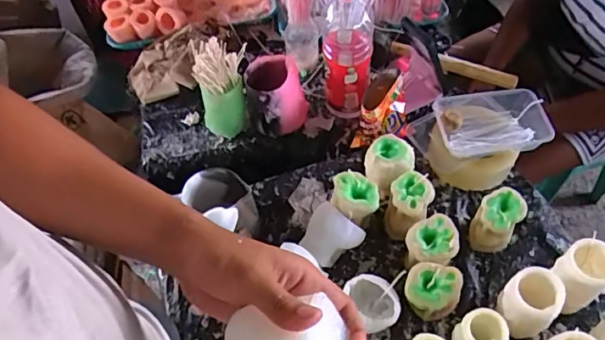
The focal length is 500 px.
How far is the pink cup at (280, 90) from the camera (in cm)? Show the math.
Opposite edges: (264, 55), (288, 134)
Actual span ≈ 13.6 cm
Span in pixels = √((288 - 264)² + (134 - 55)²) = 83 px
Distance = focal length × actual span / span in pixels = 500 × 13.6 / 83 = 81.9 cm
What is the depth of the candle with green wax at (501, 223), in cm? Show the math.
Opposite edges: (514, 190), (476, 251)
Actual span ≈ 10.3 cm
Span in pixels = √((514 - 476)² + (251 - 190)²) = 72 px
Distance = focal length × actual span / span in pixels = 500 × 10.3 / 72 = 71.5 cm
